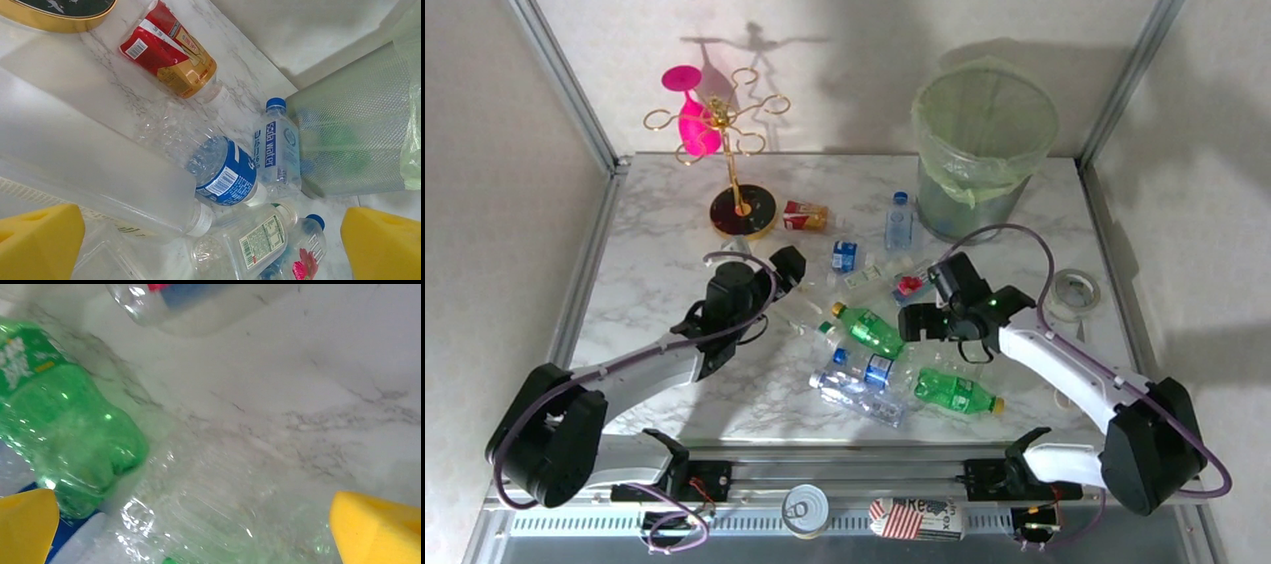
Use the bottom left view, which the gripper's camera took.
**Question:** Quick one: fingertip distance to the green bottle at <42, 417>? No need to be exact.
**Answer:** I estimate 10 centimetres.

